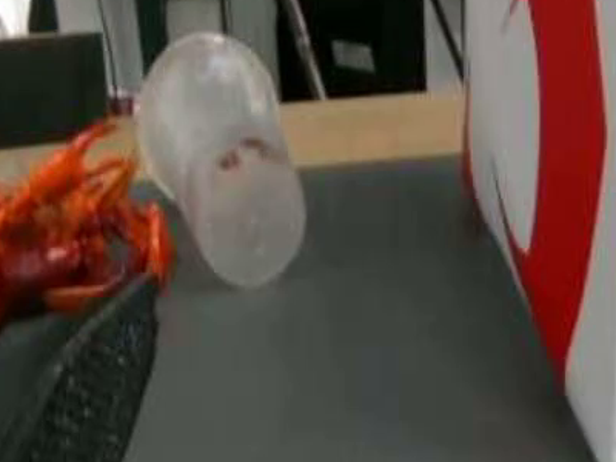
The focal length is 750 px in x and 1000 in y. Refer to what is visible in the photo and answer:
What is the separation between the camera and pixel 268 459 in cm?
27.2

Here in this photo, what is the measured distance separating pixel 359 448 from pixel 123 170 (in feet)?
0.727

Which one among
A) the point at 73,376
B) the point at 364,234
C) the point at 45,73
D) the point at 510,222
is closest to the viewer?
the point at 73,376

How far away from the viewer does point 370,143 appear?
0.627 m

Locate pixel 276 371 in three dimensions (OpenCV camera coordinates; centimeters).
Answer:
(-1.2, 4.5, 32.3)

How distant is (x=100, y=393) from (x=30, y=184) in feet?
1.077

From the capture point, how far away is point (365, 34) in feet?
8.327

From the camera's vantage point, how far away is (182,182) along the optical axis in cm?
42.0

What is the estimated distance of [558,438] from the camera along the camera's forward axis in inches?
10.10

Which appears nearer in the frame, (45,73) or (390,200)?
(390,200)

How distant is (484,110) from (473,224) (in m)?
0.121

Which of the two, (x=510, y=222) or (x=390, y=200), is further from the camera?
(x=390, y=200)

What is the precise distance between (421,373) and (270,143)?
0.441ft

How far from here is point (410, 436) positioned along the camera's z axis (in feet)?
0.887

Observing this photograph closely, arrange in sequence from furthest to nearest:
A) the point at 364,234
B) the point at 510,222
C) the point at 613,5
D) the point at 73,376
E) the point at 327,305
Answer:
the point at 364,234 → the point at 327,305 → the point at 510,222 → the point at 613,5 → the point at 73,376

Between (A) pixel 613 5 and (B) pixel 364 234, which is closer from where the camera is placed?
(A) pixel 613 5

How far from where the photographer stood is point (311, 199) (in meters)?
0.523

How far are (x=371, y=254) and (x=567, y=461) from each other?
0.192 m

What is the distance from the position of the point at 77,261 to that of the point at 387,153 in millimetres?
278

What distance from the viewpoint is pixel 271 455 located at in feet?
0.897

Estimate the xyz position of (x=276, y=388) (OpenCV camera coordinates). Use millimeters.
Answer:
(-12, 49, 313)

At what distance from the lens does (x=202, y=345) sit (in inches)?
13.96

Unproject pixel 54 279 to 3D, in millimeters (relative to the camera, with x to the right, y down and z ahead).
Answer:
(-127, 19, 401)
